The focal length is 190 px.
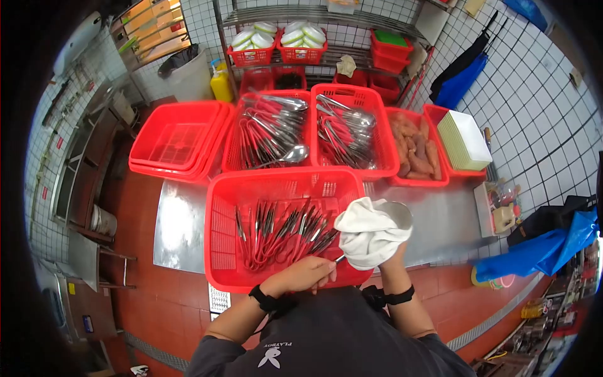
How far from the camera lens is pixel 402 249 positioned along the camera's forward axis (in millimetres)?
320

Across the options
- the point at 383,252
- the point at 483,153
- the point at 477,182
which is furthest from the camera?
the point at 477,182

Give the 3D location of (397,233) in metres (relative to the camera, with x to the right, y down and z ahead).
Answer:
(0.139, 0.069, 0.312)

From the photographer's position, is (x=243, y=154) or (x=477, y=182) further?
(x=477, y=182)

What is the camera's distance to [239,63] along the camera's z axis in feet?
4.47

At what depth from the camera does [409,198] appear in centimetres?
80.8

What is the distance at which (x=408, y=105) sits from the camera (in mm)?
1828

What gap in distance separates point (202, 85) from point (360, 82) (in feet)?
5.73

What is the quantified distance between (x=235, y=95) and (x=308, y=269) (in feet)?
6.79

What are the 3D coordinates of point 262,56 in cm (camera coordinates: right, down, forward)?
(-47.7, -117.3, 127.8)

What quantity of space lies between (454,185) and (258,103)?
1.01 metres

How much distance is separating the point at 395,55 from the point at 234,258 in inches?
81.91

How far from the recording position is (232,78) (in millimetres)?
1589

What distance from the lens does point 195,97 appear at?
172.2 cm

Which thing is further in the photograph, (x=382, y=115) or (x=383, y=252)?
(x=382, y=115)

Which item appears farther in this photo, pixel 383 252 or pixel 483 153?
pixel 483 153

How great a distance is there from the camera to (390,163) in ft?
2.29

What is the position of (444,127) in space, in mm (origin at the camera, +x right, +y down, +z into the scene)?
(665, -355, 815)

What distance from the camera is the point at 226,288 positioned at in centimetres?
43.2

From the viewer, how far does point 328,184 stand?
729 millimetres

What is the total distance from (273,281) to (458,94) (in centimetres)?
165.3

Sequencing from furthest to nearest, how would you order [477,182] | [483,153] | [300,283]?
[477,182] > [483,153] > [300,283]

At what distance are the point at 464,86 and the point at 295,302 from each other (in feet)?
5.55
